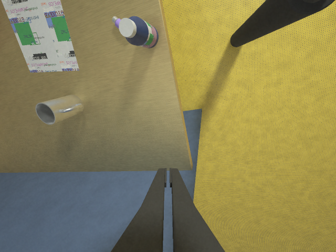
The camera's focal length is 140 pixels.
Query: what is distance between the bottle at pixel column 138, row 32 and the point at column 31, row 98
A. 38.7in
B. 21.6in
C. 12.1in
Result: B. 21.6in
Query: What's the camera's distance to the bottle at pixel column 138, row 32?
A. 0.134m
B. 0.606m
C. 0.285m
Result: C. 0.285m
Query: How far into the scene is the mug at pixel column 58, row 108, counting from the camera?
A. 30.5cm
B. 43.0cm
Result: B. 43.0cm
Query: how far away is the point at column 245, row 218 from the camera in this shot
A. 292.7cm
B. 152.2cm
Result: B. 152.2cm
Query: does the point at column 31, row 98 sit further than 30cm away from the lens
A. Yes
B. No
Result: A. Yes
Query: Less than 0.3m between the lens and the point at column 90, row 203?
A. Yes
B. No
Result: B. No
